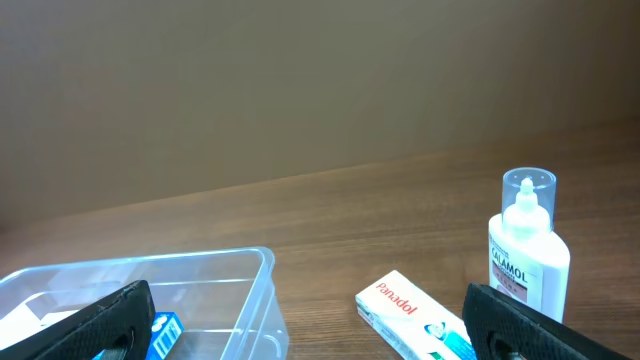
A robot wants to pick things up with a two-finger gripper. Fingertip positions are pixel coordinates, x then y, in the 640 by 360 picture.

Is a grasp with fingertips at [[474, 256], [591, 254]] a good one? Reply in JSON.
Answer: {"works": false, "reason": "misses"}

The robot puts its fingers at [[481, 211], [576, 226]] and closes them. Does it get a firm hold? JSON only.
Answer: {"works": true}

